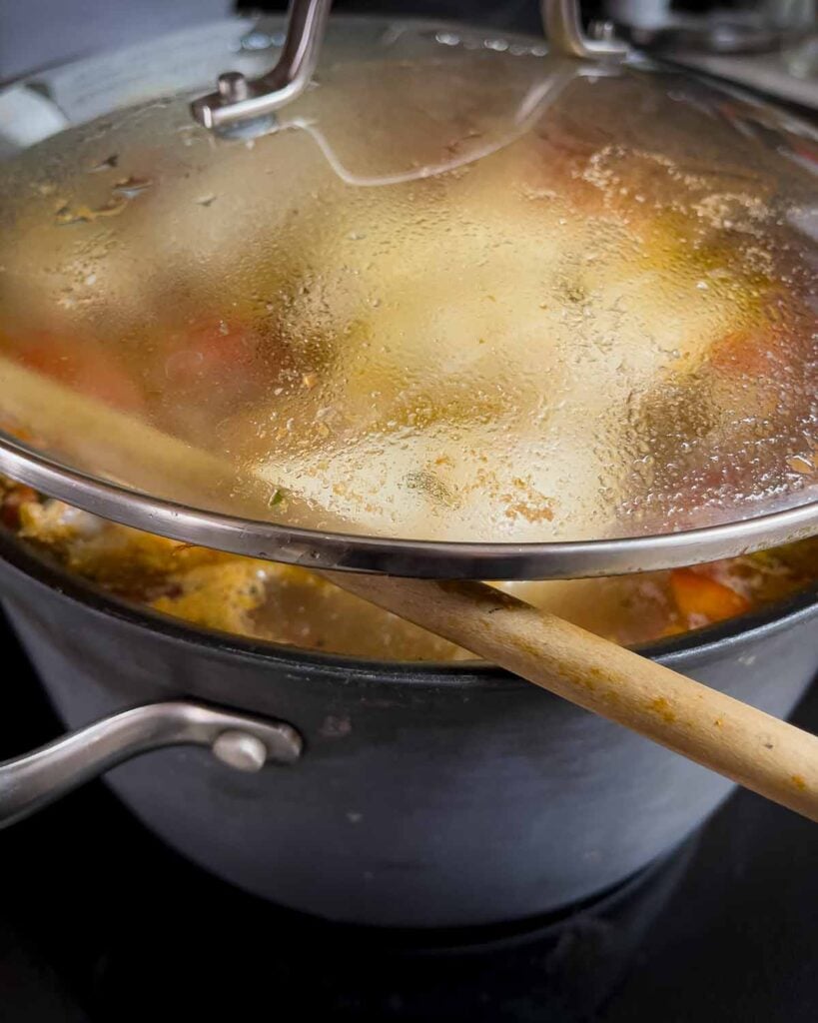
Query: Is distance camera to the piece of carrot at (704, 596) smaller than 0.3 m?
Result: No
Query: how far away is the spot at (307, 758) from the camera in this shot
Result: 0.367 m
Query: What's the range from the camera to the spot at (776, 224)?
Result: 0.383 m
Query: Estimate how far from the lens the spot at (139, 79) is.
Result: 0.440 m
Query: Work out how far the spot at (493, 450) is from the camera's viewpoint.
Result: 0.330 m
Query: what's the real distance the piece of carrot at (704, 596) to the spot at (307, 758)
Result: 0.115 m
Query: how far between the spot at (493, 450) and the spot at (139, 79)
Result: 0.187 m
